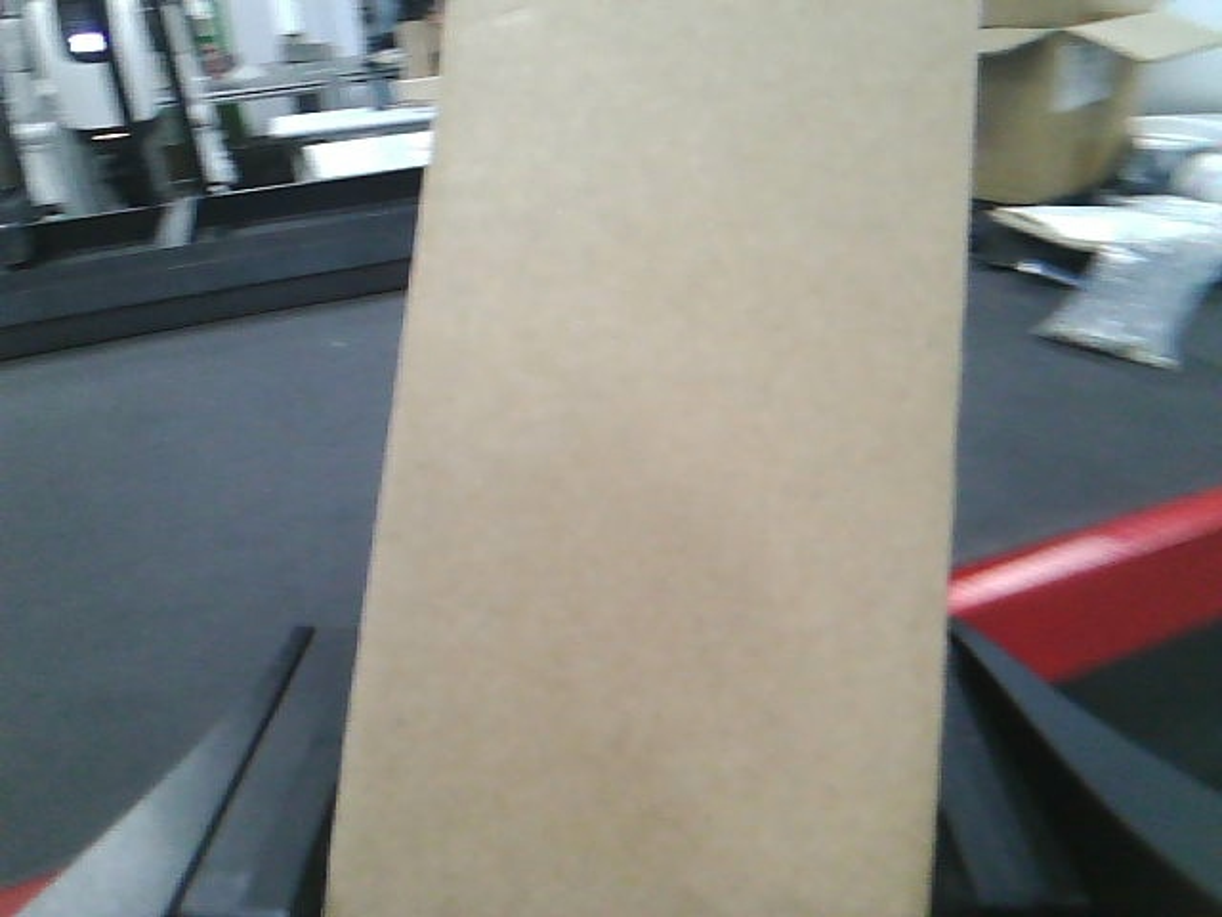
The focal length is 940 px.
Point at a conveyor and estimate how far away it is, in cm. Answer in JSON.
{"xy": [172, 499], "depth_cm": 81.0}
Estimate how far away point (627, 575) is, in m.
0.080
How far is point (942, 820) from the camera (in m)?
0.082
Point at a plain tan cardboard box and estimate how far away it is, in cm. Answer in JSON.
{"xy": [669, 478], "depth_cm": 8.1}
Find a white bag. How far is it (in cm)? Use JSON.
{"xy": [1138, 297], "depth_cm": 92.2}
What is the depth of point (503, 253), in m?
0.085
